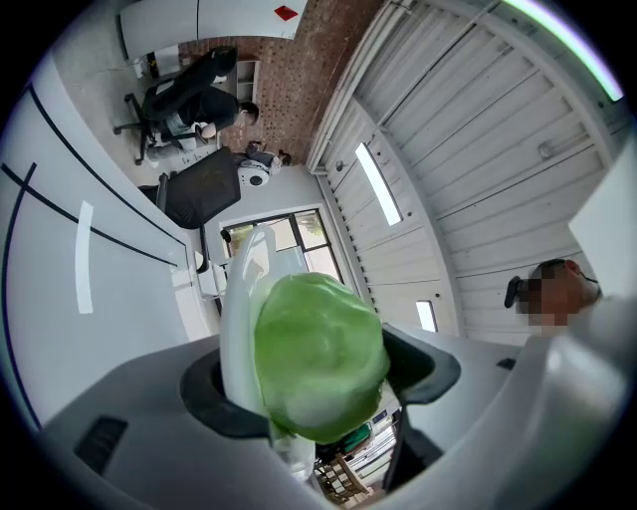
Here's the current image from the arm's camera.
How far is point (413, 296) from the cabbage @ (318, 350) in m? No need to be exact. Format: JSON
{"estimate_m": 2.5}
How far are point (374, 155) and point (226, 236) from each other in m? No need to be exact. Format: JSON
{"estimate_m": 2.8}
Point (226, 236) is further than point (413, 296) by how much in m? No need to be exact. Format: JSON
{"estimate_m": 0.4}
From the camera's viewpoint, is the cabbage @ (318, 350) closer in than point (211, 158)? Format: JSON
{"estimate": true}
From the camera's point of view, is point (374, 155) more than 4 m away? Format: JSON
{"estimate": false}
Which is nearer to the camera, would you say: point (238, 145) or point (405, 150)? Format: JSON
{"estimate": "point (405, 150)"}
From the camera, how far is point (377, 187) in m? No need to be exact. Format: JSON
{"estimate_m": 1.7}
